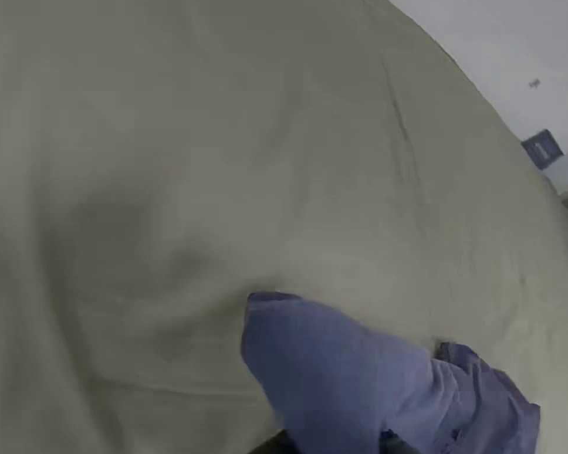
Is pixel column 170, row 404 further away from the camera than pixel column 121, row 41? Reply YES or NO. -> NO
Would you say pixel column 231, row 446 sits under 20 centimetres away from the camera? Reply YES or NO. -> YES
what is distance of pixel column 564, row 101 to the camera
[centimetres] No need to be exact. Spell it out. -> eighty-nine centimetres
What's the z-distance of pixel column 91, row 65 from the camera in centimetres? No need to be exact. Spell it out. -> nineteen centimetres
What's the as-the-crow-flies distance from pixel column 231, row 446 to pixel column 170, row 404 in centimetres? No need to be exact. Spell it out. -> four centimetres
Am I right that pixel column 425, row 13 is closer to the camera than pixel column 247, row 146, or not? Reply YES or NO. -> NO
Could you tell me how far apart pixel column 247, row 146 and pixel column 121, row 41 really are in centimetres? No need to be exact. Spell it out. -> thirteen centimetres
